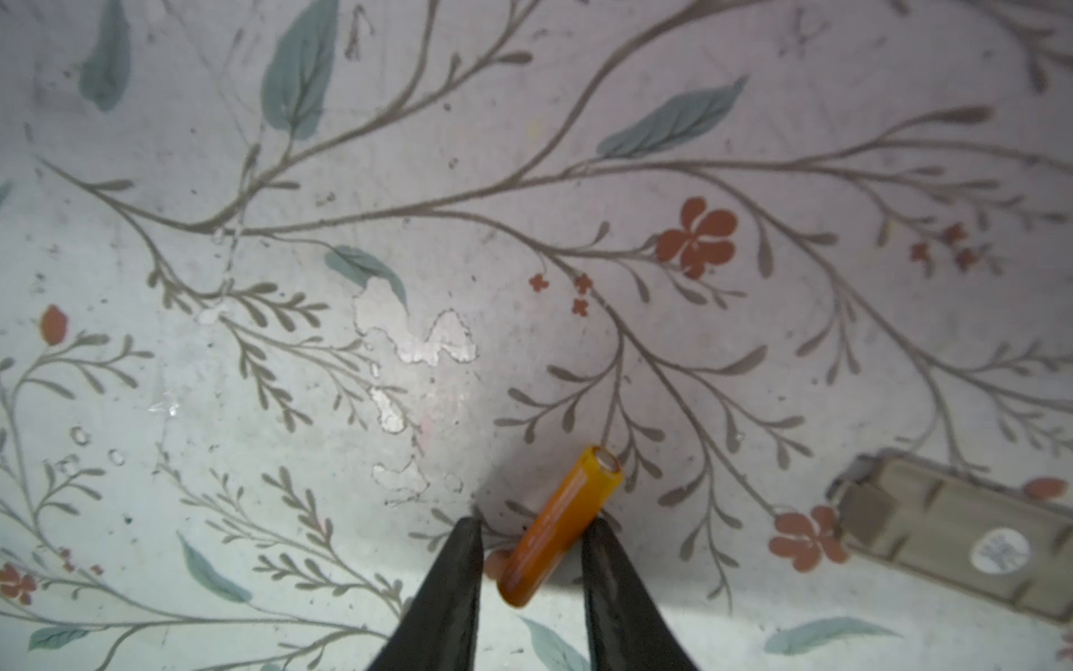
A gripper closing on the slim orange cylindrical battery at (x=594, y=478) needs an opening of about 1 cm.
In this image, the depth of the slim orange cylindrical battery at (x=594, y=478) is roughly 8 cm.
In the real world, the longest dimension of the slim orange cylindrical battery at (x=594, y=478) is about 4 cm.
